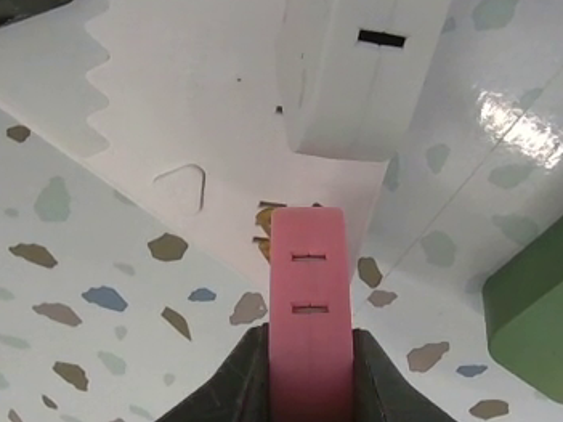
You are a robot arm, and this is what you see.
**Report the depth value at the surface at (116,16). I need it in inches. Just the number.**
5.8

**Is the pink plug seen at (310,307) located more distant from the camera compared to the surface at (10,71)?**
nope

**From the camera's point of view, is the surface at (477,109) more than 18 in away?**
nope

